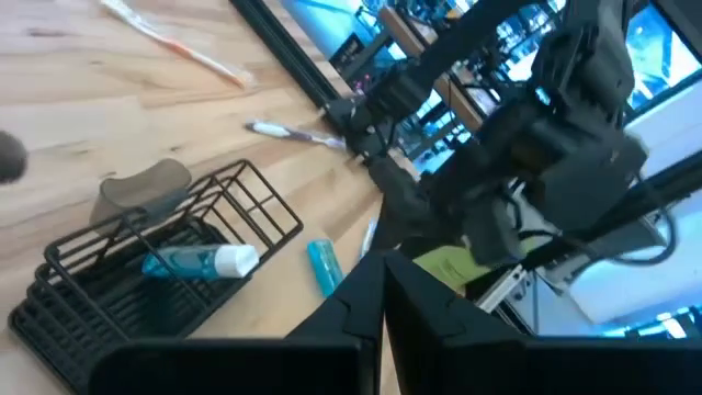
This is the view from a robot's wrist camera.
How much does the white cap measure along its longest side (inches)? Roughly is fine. Approximately 1 inch.
